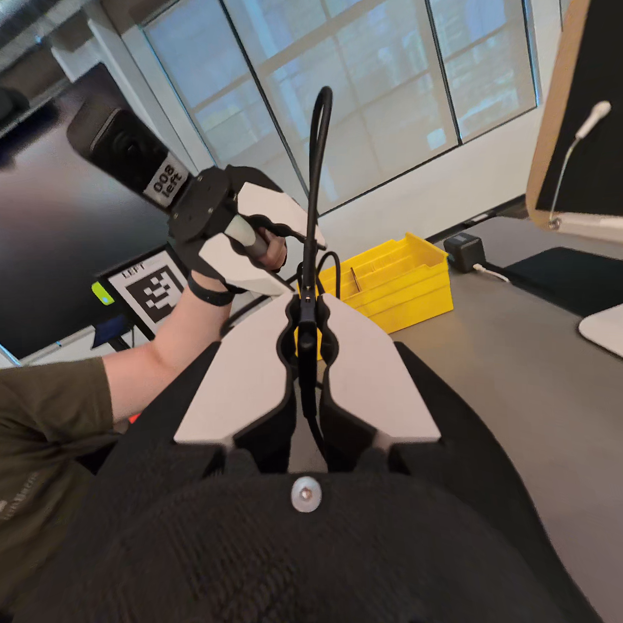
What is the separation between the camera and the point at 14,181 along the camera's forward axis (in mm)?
1326

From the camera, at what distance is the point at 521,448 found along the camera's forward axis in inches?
9.19

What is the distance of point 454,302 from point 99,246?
1.779 meters

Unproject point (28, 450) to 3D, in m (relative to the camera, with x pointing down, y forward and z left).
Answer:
(0.172, 0.325, 0.349)

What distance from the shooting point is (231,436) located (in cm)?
6.4

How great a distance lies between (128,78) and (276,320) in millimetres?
3017

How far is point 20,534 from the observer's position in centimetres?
28.4

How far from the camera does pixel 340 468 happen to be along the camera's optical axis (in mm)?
287

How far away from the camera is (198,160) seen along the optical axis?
2580 mm

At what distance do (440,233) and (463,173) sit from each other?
59.9cm

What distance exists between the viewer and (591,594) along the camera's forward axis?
0.156 metres

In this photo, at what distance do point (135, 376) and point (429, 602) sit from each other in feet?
1.451

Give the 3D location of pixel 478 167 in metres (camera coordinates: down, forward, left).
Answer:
(-1.421, 2.613, -1.660)

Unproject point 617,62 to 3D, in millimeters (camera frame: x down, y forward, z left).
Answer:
(-194, 207, -240)

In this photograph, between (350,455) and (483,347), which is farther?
(483,347)

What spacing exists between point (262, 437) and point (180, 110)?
3234 mm

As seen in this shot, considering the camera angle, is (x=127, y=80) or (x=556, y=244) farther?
(x=127, y=80)

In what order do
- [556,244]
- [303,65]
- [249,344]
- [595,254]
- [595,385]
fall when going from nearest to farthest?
[249,344]
[595,385]
[595,254]
[556,244]
[303,65]

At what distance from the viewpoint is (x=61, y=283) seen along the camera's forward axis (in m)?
1.554

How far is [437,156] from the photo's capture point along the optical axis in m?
2.616

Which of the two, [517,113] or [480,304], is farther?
[517,113]

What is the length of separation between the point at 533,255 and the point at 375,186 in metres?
2.583

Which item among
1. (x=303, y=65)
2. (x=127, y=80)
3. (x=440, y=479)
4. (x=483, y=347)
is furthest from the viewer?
(x=303, y=65)
